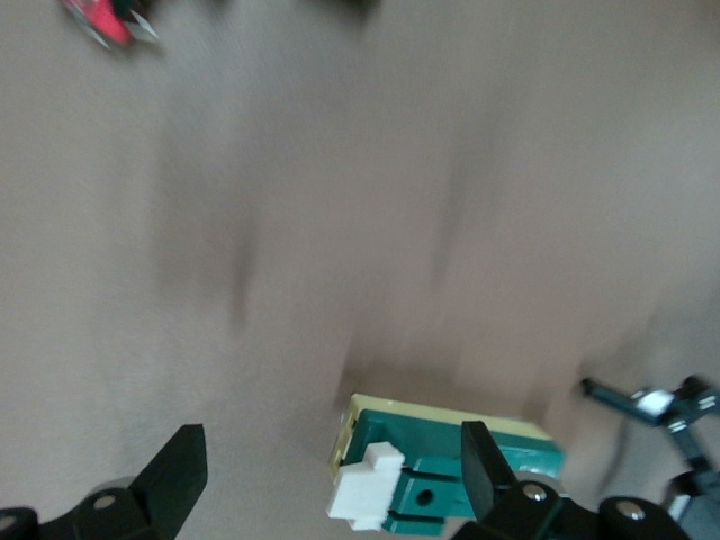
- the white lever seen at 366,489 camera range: 0.19 m
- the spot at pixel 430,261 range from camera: 0.22 m
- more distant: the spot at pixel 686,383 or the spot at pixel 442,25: the spot at pixel 686,383
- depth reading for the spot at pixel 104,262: 0.18 m
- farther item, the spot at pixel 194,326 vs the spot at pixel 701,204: the spot at pixel 701,204
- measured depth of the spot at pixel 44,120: 0.16 m
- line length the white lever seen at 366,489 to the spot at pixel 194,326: 0.10 m
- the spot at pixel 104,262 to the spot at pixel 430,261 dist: 0.15 m
